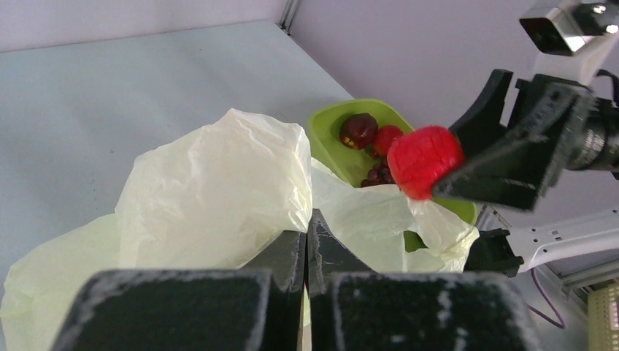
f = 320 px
Is the width of the red fruit at 426,153 too great for fingers that open to 4 cm? True or false? -> true
To reach the lime-green plastic tray at 349,162, does the bag at 228,186 need to go left or right, judging by the image? -> right
Please say whether the maroon fruit at 360,126 is narrow enough for gripper fingers that open to 4 cm. True or false? -> false
Compared with the red fruit at 426,153, is the bag at 228,186 on the right or the left in the picture? -> left
Given the location of the maroon fruit at 360,126, what camera-frame translation (left/right, up/down, forward/back) would bring the lime-green plastic tray at 349,162 to it? -> 2.2 cm to the right, 7.8 cm up, 1.3 cm back
From the camera's viewpoint, does the bag at 228,186 sit closer or farther than the maroon fruit at 360,126? -> closer
To get the bag at 228,186 onto the maroon fruit at 360,126, is the required image direction down or up? -> up
